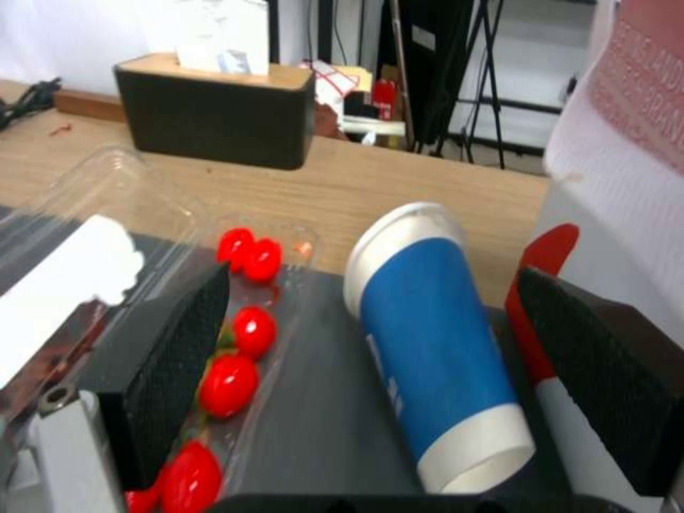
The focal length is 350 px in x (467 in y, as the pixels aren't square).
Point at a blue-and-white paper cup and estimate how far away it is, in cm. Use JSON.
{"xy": [410, 289], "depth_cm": 20.9}
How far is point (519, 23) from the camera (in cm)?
221.1
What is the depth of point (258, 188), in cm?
42.2
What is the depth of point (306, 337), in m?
0.27
